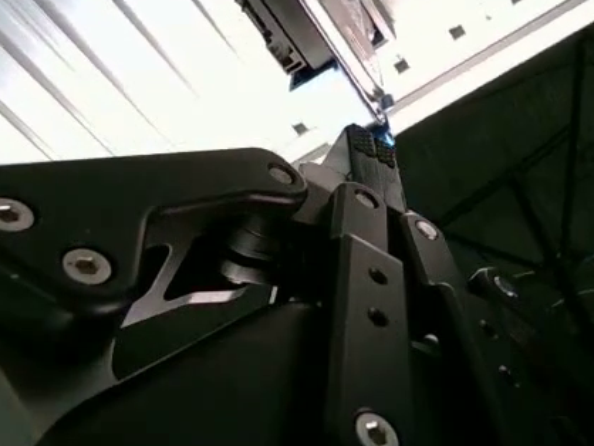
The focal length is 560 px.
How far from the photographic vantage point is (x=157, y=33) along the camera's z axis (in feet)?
1.143

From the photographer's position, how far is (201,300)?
0.104 metres

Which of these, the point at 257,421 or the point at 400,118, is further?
the point at 400,118

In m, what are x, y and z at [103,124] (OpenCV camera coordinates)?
(-0.132, -0.068, 0.388)

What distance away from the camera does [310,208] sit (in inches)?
4.72

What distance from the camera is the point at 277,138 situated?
388 millimetres

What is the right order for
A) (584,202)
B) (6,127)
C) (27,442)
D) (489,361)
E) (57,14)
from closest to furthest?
(27,442) → (489,361) → (57,14) → (6,127) → (584,202)

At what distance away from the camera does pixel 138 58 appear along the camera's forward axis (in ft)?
1.179

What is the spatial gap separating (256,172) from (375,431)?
0.058 metres

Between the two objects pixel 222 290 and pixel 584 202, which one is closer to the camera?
pixel 222 290

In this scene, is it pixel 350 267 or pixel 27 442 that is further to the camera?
pixel 350 267

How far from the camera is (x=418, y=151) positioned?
1.306 m

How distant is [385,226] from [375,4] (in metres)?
0.215

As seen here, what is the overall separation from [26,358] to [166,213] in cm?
3.0

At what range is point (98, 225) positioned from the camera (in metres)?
0.080

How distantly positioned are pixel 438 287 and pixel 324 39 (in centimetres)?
11.7

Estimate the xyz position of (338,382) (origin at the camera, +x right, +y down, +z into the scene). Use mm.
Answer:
(5, 20, 69)

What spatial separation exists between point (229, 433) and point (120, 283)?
2.4 centimetres

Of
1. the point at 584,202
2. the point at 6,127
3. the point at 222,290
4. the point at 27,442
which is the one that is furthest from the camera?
the point at 584,202

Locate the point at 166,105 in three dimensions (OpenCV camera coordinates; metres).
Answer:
(-0.086, -0.078, 0.378)

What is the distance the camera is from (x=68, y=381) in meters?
0.070

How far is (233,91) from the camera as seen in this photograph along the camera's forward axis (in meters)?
0.369

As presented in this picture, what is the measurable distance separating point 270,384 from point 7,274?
0.035m
